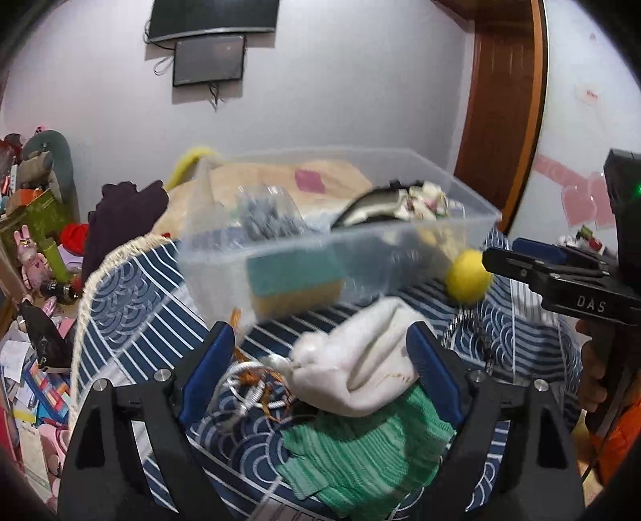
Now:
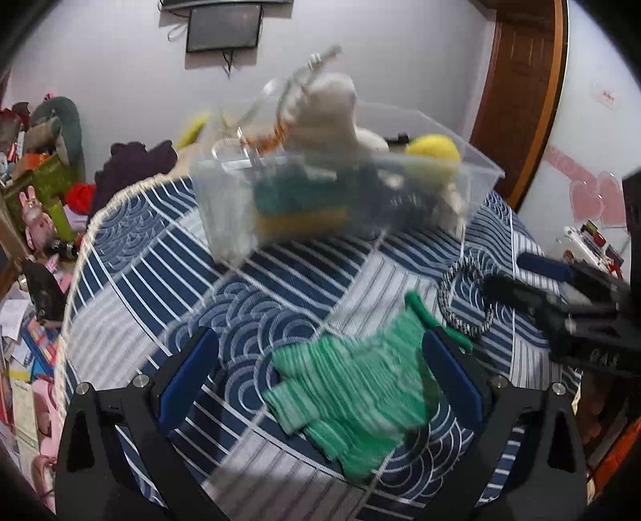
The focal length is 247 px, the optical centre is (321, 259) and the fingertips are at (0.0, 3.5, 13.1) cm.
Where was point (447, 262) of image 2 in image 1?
[446, 317]
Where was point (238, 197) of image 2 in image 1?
[234, 282]
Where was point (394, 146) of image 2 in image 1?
[386, 194]
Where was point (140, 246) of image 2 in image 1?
[138, 319]
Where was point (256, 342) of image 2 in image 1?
[265, 421]
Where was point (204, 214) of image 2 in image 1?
[199, 301]
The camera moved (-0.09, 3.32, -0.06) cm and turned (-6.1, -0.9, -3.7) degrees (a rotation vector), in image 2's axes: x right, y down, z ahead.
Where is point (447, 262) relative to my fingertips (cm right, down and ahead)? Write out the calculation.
Same point in image 1: (446, 317)
Lens distortion: too large to triangulate
Estimated depth ≈ 19.1 cm
Right of the camera ≈ 10.8 cm
Down from the camera ≈ 0.3 cm
From the fingertips = (right, down, depth) − fingertips = (10.8, 0.3, 19.1) − (0.0, 3.5, 13.1) = (10.8, -3.2, 6.0) cm
Is that point where the fingertips would close? no
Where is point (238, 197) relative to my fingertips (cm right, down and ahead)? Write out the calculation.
Same point in image 1: (234, 282)
Lens distortion: too large to triangulate
Estimated depth ≈ 13.4 cm
Right of the camera ≈ -4.8 cm
Down from the camera ≈ -3.6 cm
From the fingertips = (right, down, depth) − fingertips = (-4.8, -3.6, 13.4) − (0.0, 3.5, 13.1) = (-4.8, -7.1, 0.3) cm
Is that point where the fingertips would close? no
